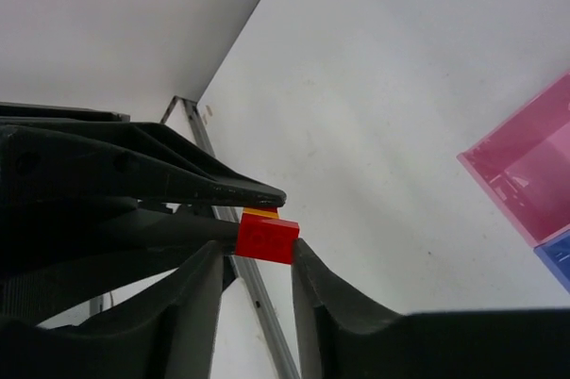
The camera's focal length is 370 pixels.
### Tell me whether the jaws would still fall short of the pink container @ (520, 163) once pushed 30 centimetres along their axis. Return a boolean.
False

### how much do we shift the wrist sideways to center the fingers on the pink container
No need to be exact. Say it as you would aloud.
Right by twenty centimetres

### Is it a move to the right to line the TCP up with the medium blue bin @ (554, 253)? Return a boolean.
True

### If we only count the gripper's forward direction, how far is the medium blue bin from the fingertips? No need to be exact. Say it as you would aloud.
Three centimetres

